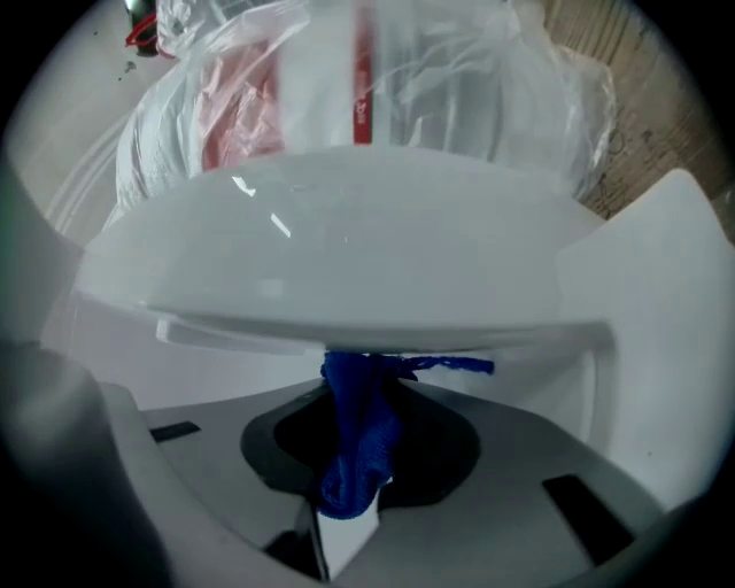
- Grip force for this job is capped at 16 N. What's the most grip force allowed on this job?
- The grip force is capped at 16 N.
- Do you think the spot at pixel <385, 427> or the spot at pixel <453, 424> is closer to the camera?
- the spot at pixel <453, 424>
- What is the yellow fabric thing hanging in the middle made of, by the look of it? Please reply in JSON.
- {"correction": "the fabric item is blue, not yellow", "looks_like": "a textured knit or woven material"}
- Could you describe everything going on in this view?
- A round, fisheye-style view looks past pale gripper parts, with a dark blue textured fabric item in the middle near the bottom. Beyond a glossy white curved surface there are clear plastic-wrapped items with white, pink and red showing through. A brown, wood-like surface is visible at the upper right.
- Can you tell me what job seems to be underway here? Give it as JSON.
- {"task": "apparently handling a piece of fabric with a gripper, either picking it up or moving it", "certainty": "moderate"}
